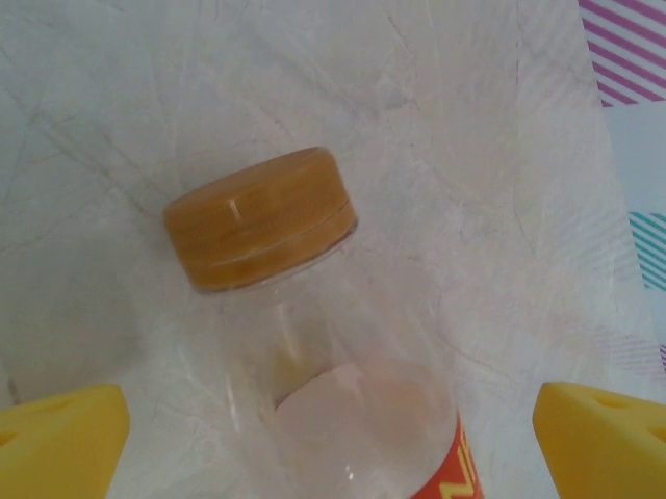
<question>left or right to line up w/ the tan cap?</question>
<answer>left</answer>
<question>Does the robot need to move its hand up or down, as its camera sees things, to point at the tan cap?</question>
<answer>up</answer>
